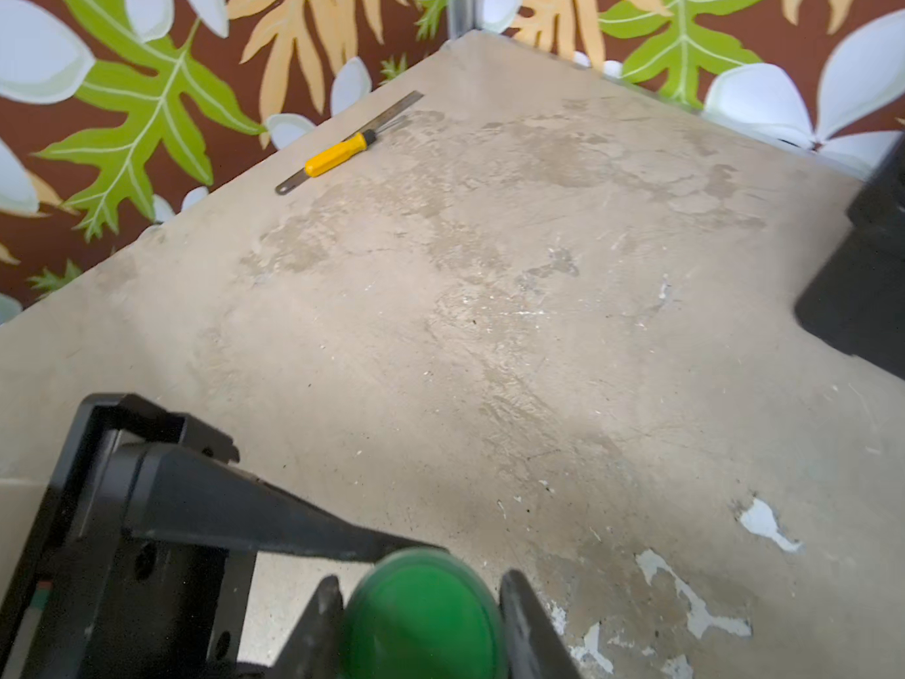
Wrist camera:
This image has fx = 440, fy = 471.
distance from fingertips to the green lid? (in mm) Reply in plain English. Right now, the green lid is 12 millimeters from the gripper tips.
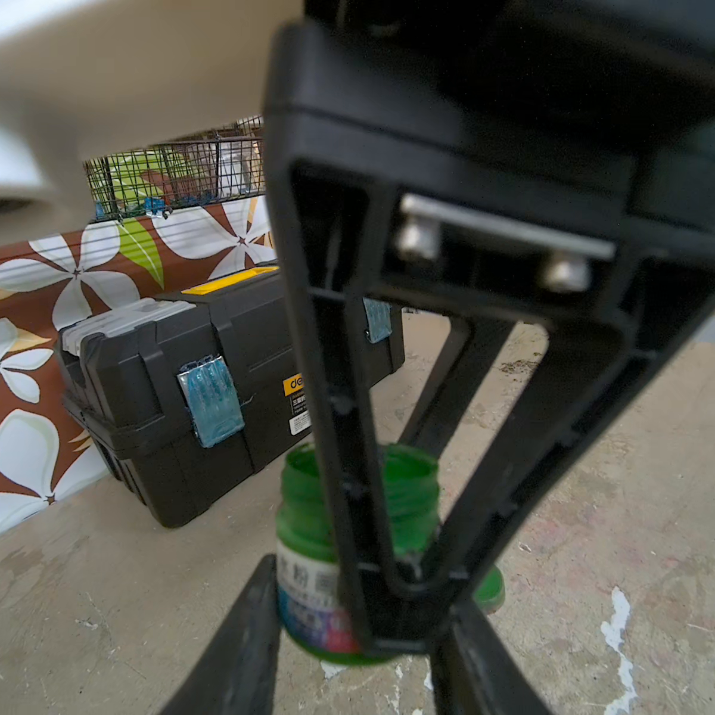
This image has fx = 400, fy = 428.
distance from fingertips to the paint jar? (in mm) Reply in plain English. Right now, the paint jar is 26 millimeters from the gripper tips.
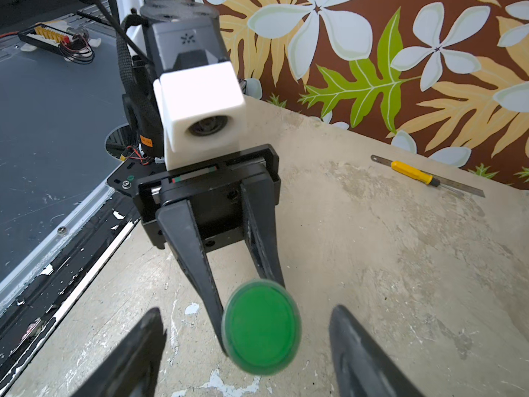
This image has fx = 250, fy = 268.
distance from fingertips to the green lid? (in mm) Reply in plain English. Right now, the green lid is 12 millimeters from the gripper tips.
